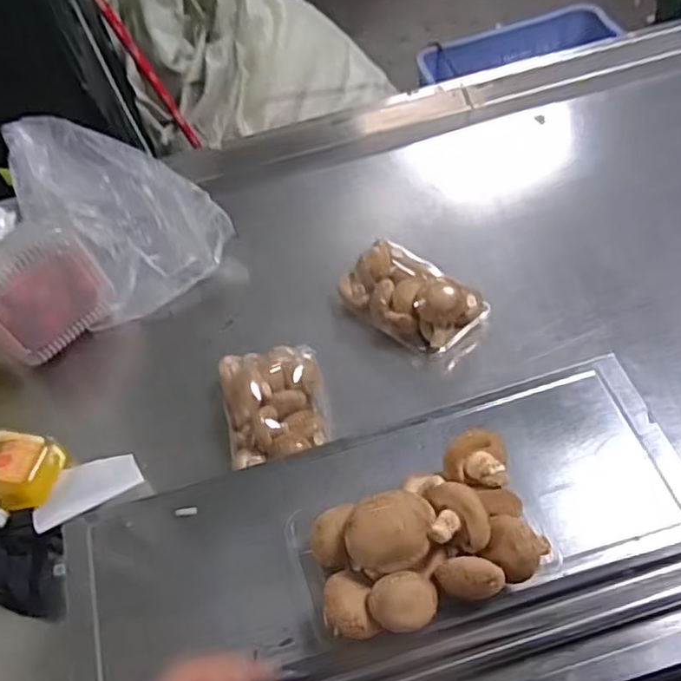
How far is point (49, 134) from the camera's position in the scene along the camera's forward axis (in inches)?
38.53

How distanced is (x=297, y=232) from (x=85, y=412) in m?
0.39

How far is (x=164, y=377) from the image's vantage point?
925mm

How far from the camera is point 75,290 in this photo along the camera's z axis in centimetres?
83.2

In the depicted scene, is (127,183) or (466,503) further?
(127,183)

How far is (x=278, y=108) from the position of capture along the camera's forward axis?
192.0 centimetres

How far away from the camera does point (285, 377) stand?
745mm

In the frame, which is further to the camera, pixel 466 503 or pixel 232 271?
pixel 232 271

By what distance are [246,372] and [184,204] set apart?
1.054 ft

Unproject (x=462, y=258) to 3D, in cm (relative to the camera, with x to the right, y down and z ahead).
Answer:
(16.3, -9.6, 87.0)

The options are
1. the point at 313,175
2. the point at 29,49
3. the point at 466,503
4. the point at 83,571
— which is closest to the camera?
the point at 466,503

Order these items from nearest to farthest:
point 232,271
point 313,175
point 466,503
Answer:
point 466,503
point 232,271
point 313,175

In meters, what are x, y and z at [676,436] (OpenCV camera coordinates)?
(0.366, 0.108, 0.668)

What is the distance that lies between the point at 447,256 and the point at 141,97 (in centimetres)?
128.1

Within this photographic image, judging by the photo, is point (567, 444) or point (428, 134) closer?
point (567, 444)

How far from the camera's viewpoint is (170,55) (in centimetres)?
182.7

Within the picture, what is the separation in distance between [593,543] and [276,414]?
376 mm

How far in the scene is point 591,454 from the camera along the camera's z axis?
0.49 metres

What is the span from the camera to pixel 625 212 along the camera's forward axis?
2.865 feet

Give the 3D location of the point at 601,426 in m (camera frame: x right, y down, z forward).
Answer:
(0.211, 0.072, 0.498)

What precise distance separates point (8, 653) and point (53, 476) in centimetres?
19.8

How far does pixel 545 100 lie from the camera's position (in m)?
1.05

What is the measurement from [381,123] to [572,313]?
0.44m
